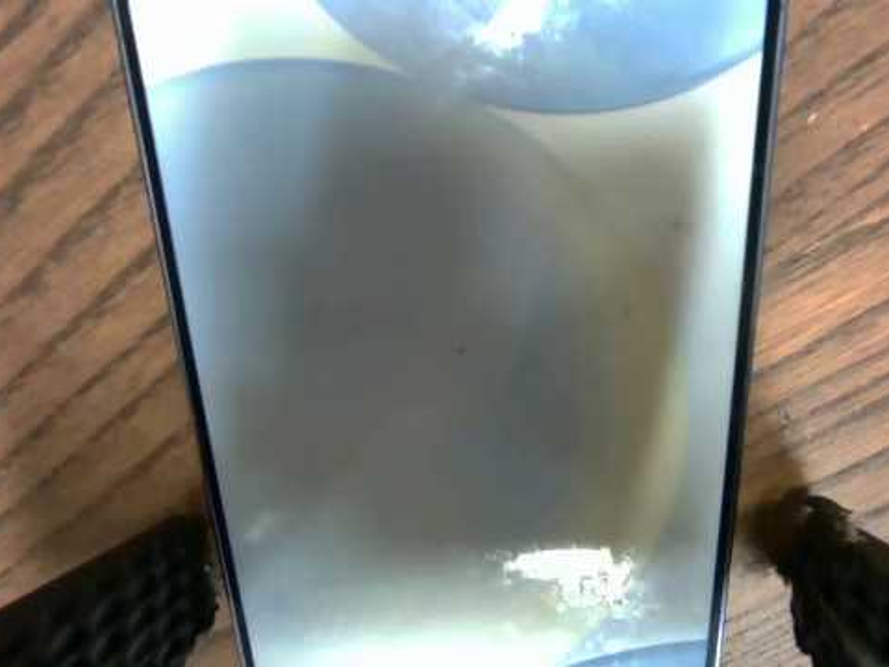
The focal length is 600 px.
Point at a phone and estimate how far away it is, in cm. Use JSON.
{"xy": [458, 176], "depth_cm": 7.9}
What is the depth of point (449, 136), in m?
0.077
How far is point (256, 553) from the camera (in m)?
0.096
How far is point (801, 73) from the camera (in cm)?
7.7
